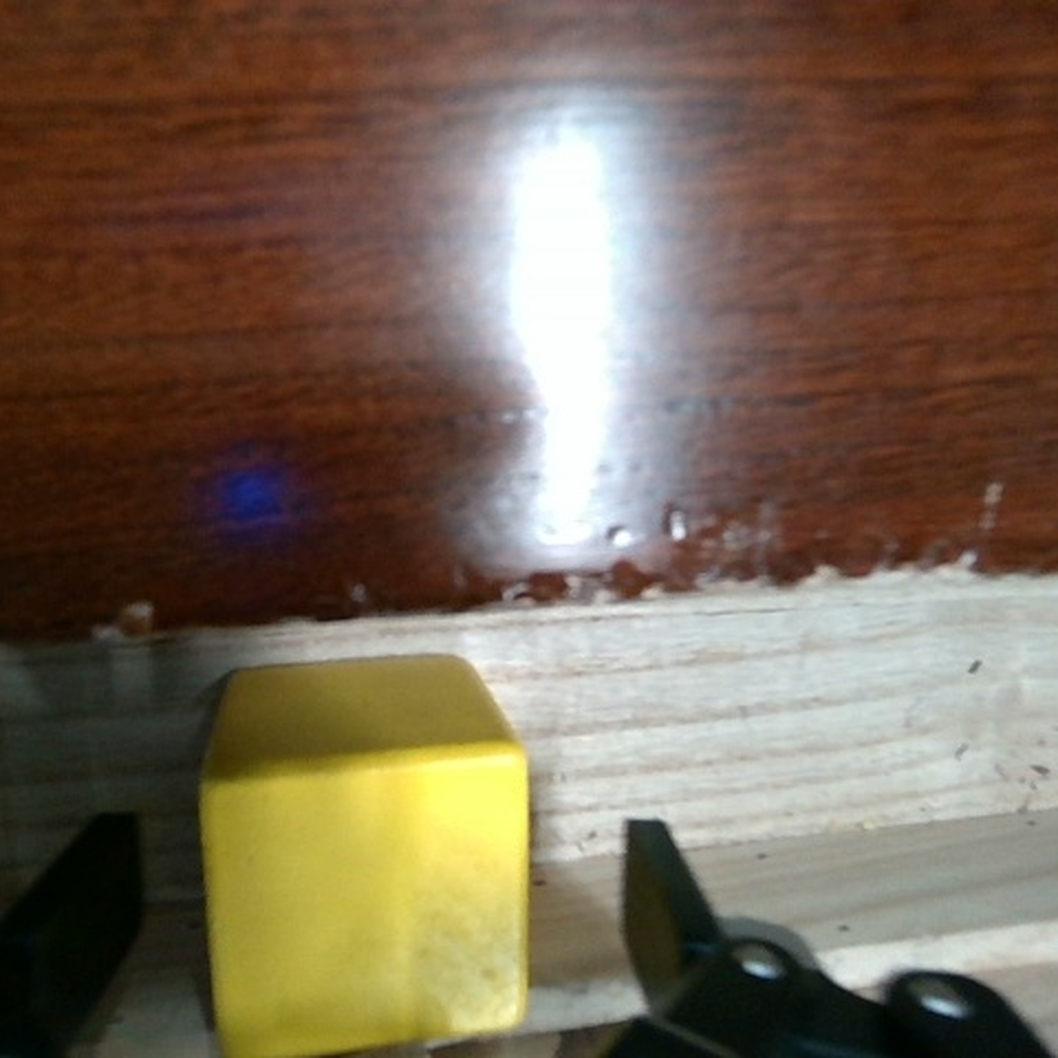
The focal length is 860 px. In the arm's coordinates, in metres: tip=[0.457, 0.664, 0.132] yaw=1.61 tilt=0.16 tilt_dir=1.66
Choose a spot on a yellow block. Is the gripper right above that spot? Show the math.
Yellow block: at (364, 783)
Spot straight below the gripper: (390, 842)
Error right in the image ≈ -0.007 m
Error up in the image ≈ 0.028 m
Image right, in the arm's axes = (cos(yaw), sin(yaw)) = (cos(1.61), sin(1.61)) = (-0.039, 0.999)
Image up, in the arm's axes = (-sin(yaw), cos(yaw)) = (-0.999, -0.039)
Move = error right * image right + error up * image up = -0.007 * (-0.039, 0.999) + 0.028 * (-0.999, -0.039) = (-0.028, -0.008) m
New position = tip + move = (0.457, 0.664) + (-0.028, -0.008) = (0.429, 0.656) m
Length of the move = sqrt((-0.028)^2 + (-0.008)^2) = 0.029 m
Lined up (within 0.02 m)? 0.029 >= 0.02, so no
